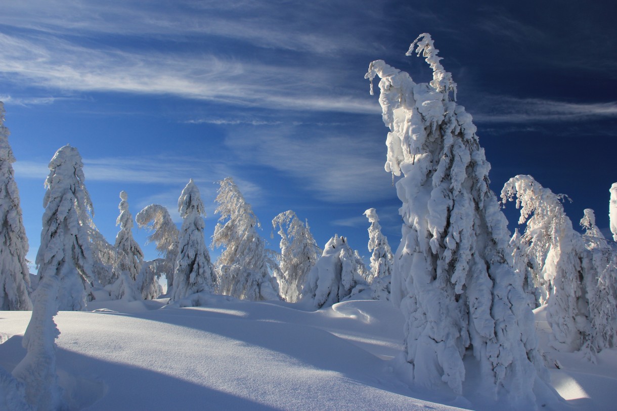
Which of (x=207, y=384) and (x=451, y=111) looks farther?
(x=451, y=111)

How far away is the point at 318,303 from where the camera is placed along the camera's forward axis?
18594 mm

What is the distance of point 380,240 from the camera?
3177 cm

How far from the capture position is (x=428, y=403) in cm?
537

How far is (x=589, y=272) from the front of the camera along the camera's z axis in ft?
43.3

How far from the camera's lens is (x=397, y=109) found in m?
9.74

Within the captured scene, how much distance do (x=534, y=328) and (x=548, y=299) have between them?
7227mm

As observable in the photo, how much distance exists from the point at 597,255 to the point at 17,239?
2401cm

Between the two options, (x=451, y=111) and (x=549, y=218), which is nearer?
(x=451, y=111)

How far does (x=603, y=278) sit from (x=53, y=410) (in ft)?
50.2

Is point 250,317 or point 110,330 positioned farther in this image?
point 250,317

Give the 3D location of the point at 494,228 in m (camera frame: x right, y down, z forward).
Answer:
(4.31, 0.53, 8.61)

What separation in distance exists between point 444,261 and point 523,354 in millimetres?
2451

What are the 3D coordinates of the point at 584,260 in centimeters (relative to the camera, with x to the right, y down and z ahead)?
(990, 198, 1333)

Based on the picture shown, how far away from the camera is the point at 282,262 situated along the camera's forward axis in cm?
3016

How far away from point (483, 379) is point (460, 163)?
4749 millimetres

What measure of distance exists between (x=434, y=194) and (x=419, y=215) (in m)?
0.60

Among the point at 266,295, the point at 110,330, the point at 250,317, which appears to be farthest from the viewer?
the point at 266,295

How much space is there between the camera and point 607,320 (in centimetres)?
1286

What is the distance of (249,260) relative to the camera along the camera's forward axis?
25719 mm

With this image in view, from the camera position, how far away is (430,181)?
30.1 feet

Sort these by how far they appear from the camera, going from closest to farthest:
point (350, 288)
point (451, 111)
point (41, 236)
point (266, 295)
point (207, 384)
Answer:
point (207, 384) → point (451, 111) → point (41, 236) → point (350, 288) → point (266, 295)

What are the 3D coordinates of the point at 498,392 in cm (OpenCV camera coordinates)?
(389, 383, 762)
